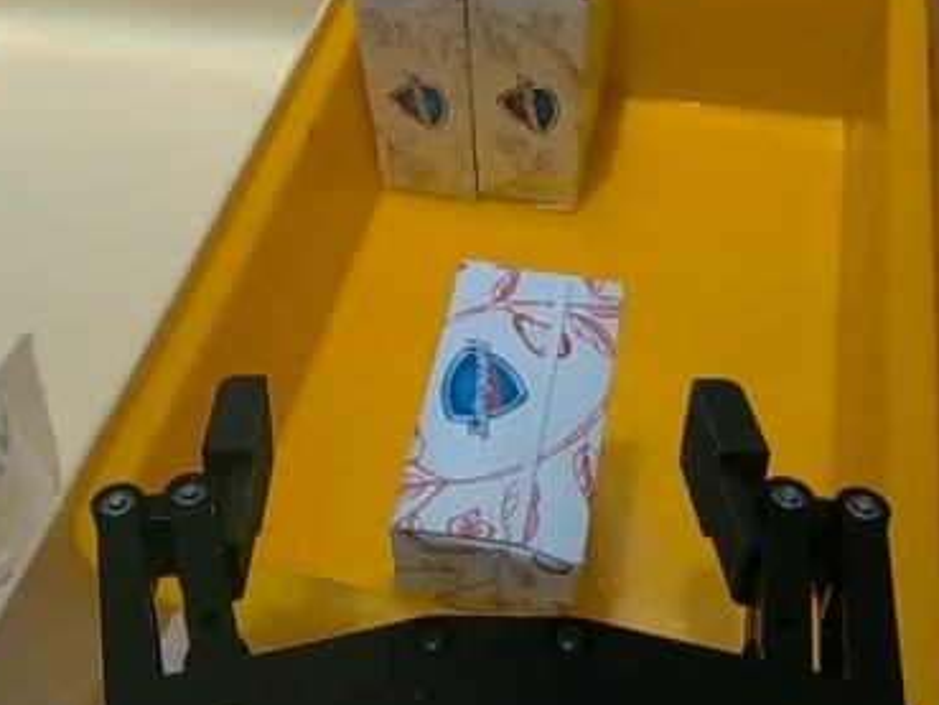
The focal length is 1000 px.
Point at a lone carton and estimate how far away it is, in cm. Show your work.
Pixel: (510, 487)
Endpoints: (481, 597), (531, 272)
Size in the image = sqrt((531 - 481)**2 + (597 - 272)**2) = 329 px
Actual size ~ 6.4 cm
Distance from the camera = focal length * actual size / size in the image = 1000 * 6.4 / 329 = 19.5 cm
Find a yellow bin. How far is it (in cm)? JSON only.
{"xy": [746, 291], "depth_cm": 32.0}
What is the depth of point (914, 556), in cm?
19.5
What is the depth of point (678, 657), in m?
0.119
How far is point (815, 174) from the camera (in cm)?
34.5
